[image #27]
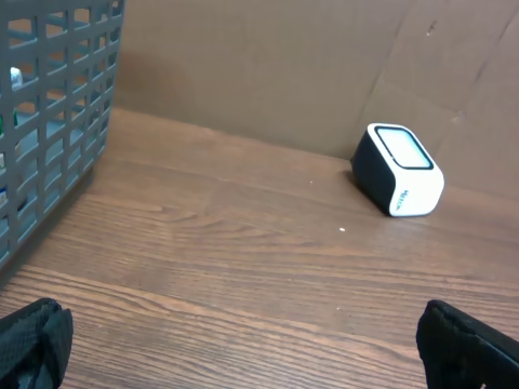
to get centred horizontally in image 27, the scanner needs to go left.
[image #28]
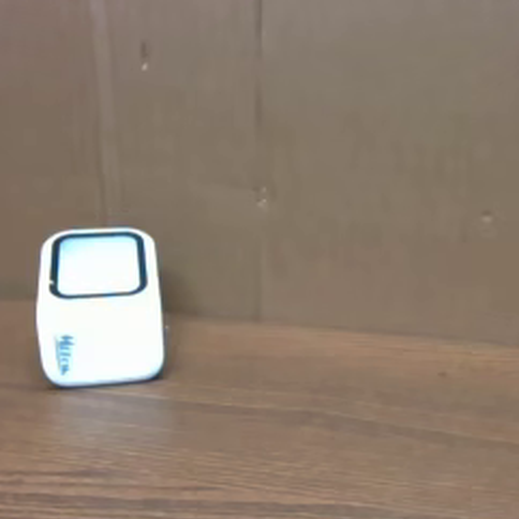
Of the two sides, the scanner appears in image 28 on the left.
